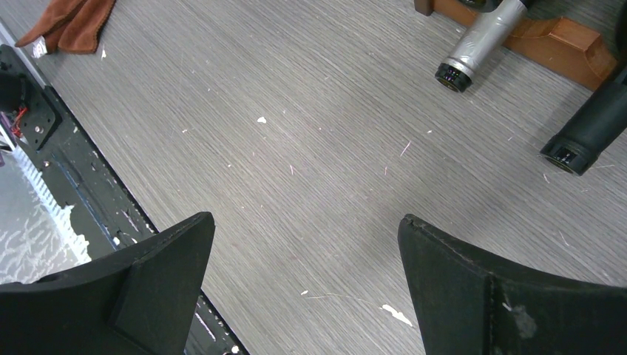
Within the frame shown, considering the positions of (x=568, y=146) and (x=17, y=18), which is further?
(x=17, y=18)

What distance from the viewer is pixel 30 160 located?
1.598ft

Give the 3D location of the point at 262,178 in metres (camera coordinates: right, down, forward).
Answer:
(-0.050, -0.003, 0.341)

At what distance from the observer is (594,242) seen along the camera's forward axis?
0.773 feet

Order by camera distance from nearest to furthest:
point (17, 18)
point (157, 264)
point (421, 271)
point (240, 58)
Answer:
point (157, 264)
point (421, 271)
point (240, 58)
point (17, 18)

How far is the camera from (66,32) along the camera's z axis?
0.454 metres

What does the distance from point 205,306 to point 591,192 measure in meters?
0.377

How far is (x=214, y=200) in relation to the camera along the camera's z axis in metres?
0.364

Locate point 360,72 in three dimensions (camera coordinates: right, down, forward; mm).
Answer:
(49, -104, 307)

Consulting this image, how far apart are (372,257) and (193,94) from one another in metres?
0.276

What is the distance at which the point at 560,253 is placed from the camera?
243 mm

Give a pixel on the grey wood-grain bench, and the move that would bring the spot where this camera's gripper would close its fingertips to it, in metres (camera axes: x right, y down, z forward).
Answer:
(296, 133), offset (-0.011, -0.067, 0.180)

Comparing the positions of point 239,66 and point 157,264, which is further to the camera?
point 239,66

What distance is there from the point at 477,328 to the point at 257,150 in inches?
11.49

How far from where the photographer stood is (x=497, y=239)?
0.259 m

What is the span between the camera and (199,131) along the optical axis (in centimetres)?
37.5

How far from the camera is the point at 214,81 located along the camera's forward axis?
0.370m

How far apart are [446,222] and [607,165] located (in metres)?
0.120
